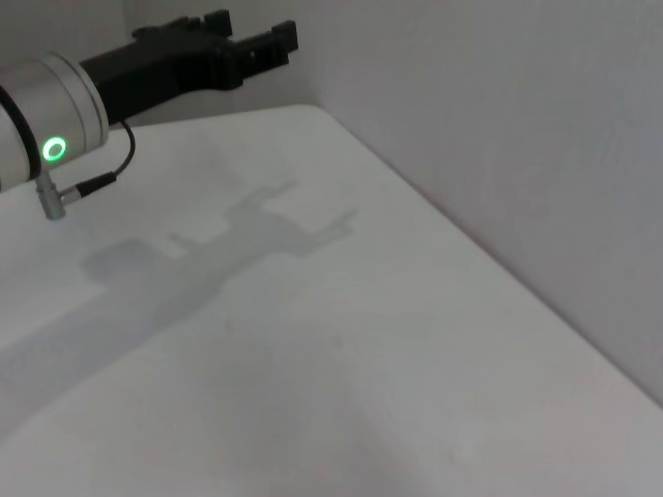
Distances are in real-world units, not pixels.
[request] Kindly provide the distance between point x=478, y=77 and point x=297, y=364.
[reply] About 25.8 cm
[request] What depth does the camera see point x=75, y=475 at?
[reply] About 33.8 cm
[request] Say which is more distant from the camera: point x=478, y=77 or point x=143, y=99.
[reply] Point x=478, y=77
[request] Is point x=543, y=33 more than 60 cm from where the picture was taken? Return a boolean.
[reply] False
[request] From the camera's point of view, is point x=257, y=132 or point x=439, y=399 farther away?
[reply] Point x=257, y=132
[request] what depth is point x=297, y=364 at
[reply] About 41.7 cm
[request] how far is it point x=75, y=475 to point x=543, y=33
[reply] About 39.3 cm
